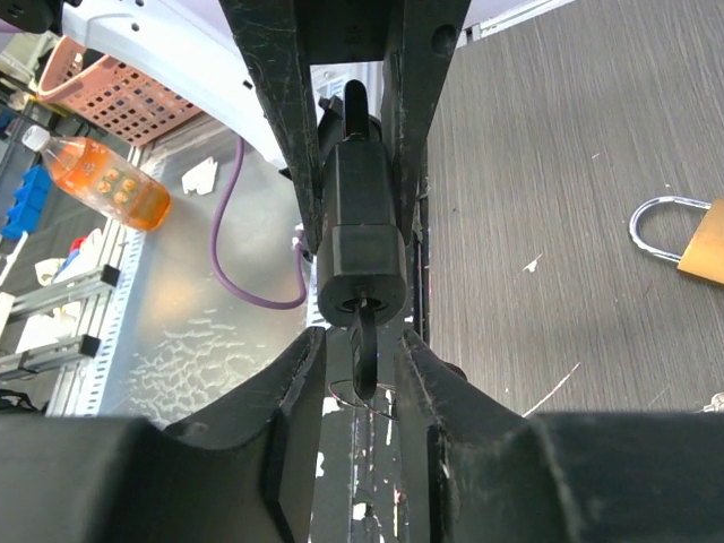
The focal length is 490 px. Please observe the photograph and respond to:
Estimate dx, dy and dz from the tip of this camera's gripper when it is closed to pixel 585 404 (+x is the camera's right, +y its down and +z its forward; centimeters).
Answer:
(17.1, 8.1, 21.6)

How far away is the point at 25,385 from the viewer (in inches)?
32.19

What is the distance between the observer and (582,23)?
0.526 meters

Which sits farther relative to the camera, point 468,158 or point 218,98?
point 468,158

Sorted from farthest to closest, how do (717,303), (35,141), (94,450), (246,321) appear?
(35,141) > (246,321) > (717,303) > (94,450)

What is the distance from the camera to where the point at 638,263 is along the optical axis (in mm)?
390

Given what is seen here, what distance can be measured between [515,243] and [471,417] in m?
0.399

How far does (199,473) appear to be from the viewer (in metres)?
0.045

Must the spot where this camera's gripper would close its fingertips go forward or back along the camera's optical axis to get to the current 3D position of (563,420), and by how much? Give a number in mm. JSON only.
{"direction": "back", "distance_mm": 115}

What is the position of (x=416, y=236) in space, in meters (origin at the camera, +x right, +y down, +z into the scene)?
(0.058, -0.036, 0.517)

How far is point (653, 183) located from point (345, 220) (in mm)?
372

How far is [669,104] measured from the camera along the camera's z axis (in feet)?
1.425

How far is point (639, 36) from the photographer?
18.95 inches

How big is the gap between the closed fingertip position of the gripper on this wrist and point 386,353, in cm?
32.0

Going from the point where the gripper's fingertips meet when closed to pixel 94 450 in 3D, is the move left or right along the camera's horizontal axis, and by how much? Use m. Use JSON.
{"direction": "left", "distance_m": 0.017}

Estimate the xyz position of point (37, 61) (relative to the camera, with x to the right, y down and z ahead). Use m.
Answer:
(-2.256, -1.462, 3.415)

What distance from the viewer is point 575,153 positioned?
462 millimetres

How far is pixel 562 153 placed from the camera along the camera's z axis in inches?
18.46

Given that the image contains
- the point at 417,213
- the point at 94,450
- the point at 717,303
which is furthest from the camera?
the point at 417,213

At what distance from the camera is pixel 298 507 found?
0.086m

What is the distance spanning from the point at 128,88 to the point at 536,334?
74.1cm

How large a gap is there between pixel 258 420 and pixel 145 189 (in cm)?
73.8

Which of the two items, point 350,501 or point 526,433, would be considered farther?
point 350,501

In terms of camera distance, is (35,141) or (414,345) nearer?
(414,345)

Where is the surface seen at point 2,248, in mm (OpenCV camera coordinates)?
(-2361, -153, 3214)

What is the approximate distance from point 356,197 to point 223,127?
2.384 ft

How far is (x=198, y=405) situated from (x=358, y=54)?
486mm
